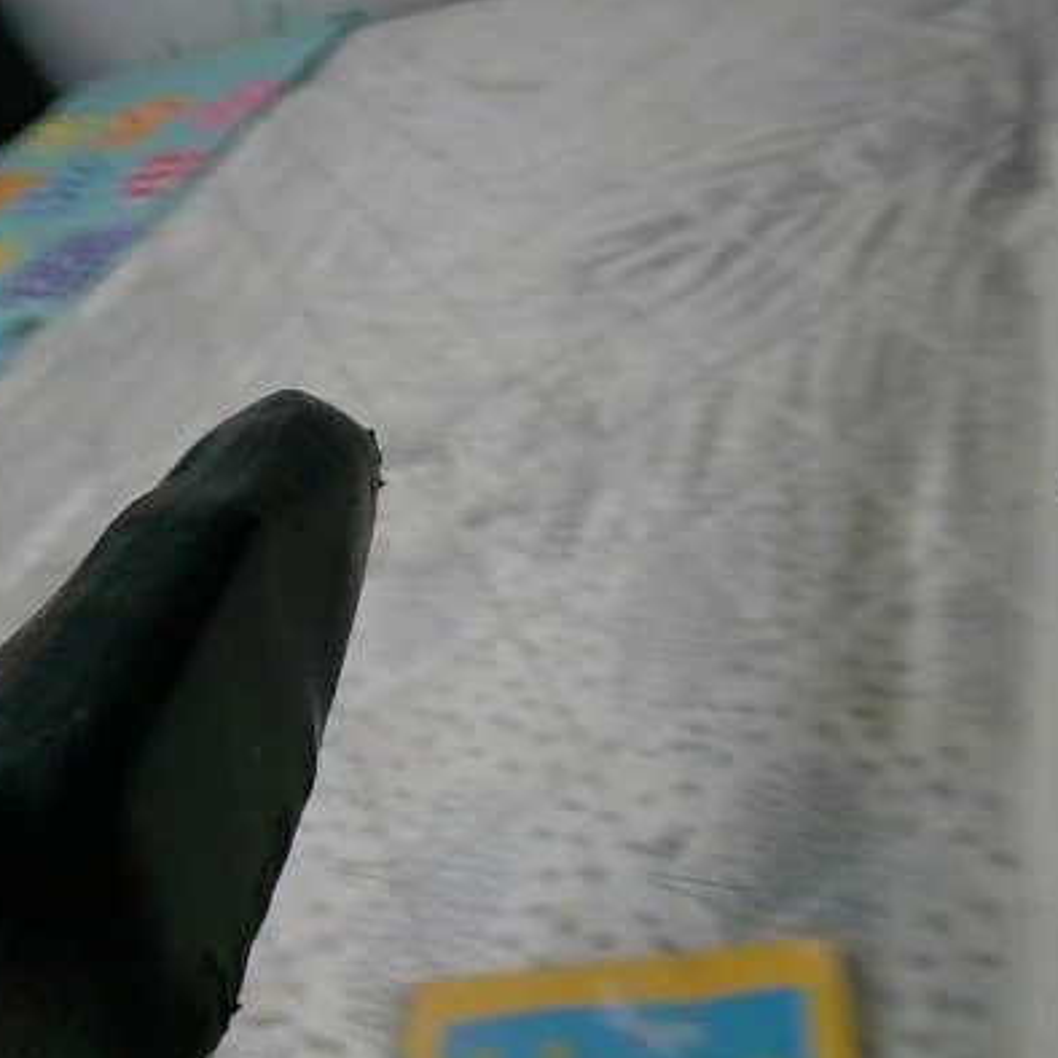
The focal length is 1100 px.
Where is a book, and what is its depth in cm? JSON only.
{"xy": [635, 1021], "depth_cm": 39.3}
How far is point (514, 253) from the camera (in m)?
0.871
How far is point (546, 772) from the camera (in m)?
0.493
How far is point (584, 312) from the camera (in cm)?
77.5
